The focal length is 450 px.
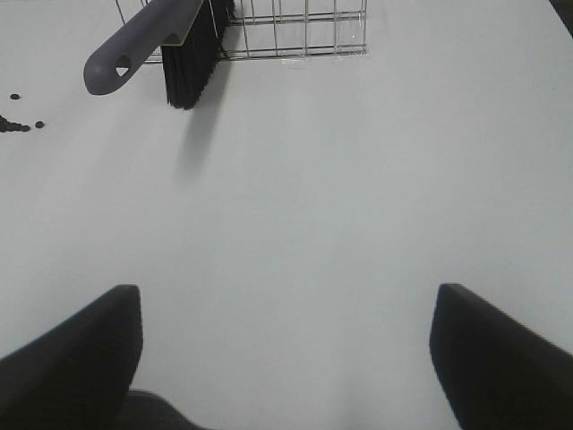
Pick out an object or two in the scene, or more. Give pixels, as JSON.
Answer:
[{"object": "wire rack", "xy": [295, 27]}]

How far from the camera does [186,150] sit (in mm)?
478

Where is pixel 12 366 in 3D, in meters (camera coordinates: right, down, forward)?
(-0.047, 0.029, 0.077)

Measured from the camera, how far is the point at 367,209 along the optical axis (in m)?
0.416

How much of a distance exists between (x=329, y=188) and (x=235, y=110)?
0.517ft

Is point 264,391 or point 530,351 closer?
point 530,351

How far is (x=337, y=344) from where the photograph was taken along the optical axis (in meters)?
0.341

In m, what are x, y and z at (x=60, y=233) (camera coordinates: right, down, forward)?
(-0.211, 0.032, 0.421)

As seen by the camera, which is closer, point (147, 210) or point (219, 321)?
point (219, 321)

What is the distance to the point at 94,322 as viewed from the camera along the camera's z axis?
9.4 cm

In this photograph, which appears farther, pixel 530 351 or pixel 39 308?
pixel 39 308

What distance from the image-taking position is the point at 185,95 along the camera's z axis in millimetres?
511

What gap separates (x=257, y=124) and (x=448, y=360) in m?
0.411

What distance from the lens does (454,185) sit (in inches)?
16.79

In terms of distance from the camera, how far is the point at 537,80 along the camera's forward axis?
510 mm

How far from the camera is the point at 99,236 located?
416mm

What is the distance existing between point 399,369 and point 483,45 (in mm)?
421

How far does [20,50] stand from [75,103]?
0.160 m
